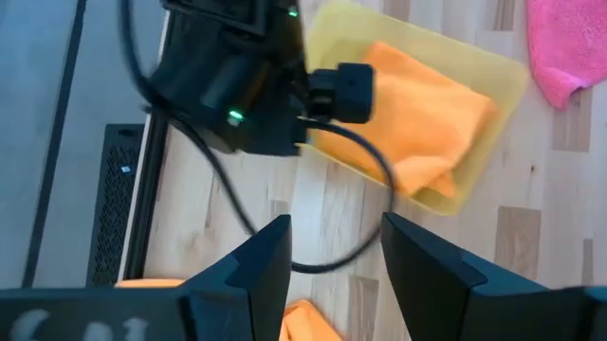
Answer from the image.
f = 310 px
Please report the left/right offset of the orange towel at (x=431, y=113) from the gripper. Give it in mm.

142 millimetres right.

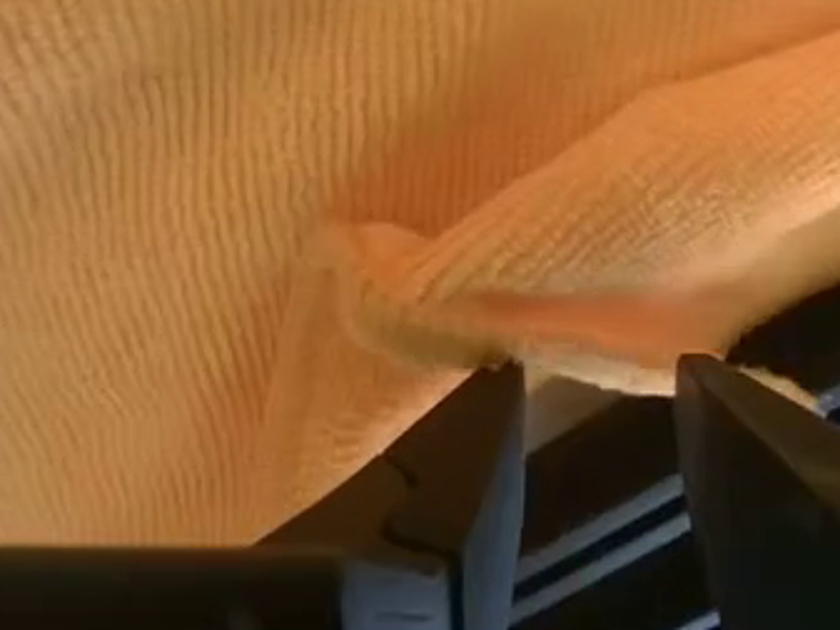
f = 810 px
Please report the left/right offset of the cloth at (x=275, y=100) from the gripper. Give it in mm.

41 millimetres left.

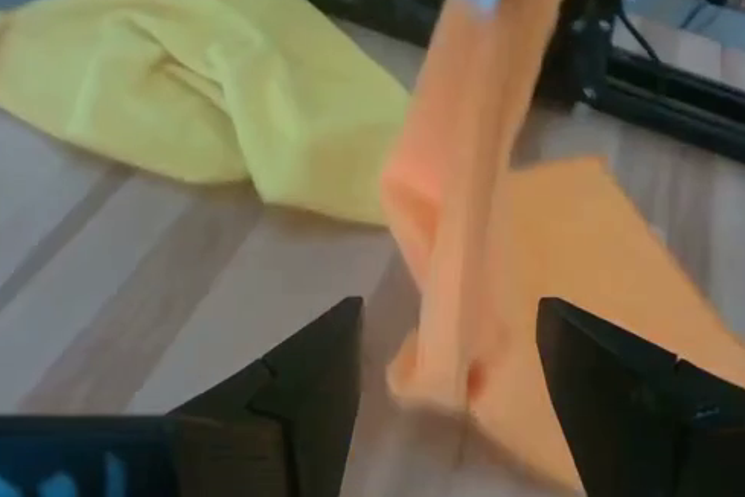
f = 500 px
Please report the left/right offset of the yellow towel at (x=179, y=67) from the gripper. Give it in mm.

181 millimetres left.

